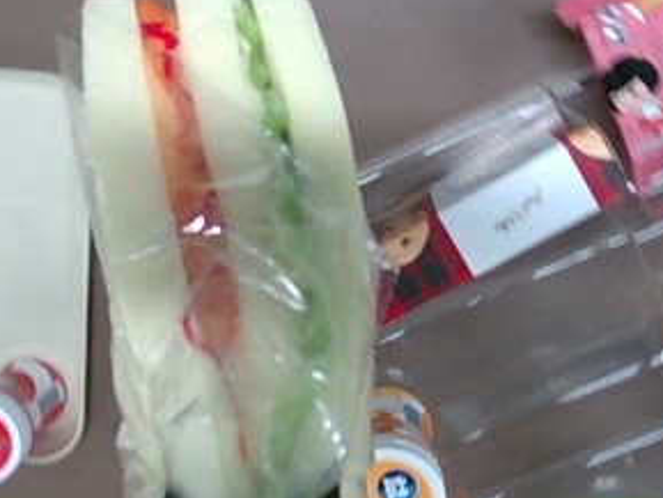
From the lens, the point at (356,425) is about 14.6 cm away.
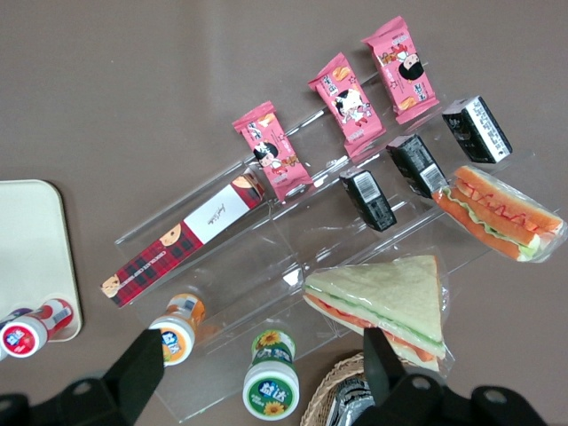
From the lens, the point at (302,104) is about 50.0 cm away.
